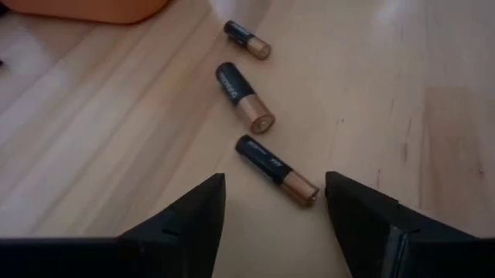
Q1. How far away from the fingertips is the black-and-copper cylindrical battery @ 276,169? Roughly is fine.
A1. 7 millimeters

